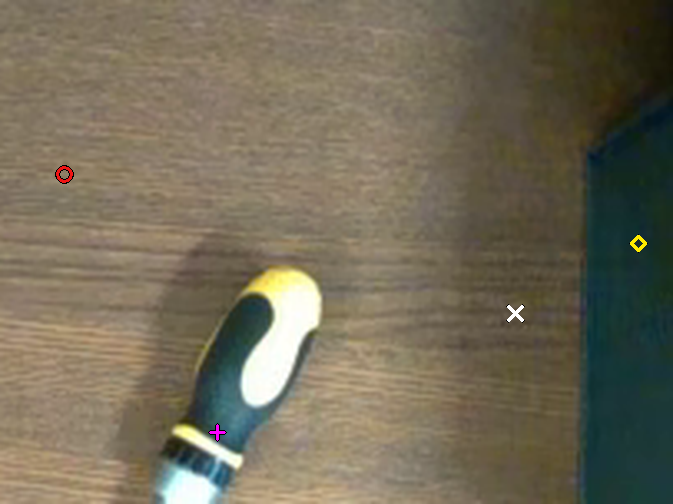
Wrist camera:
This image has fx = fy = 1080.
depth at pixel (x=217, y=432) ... 34.0 cm
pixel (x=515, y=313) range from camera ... 40.5 cm
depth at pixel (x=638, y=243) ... 38.7 cm
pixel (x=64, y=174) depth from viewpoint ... 37.3 cm
